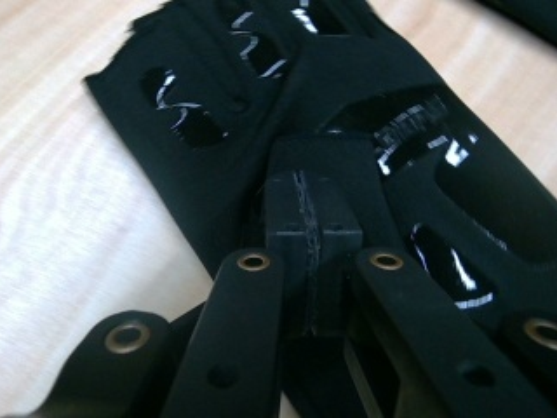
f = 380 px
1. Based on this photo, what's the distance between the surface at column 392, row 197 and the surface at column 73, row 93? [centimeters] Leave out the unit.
10.6
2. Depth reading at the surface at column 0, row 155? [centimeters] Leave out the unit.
11.4
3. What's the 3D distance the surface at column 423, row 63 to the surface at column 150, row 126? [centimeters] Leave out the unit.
9.6
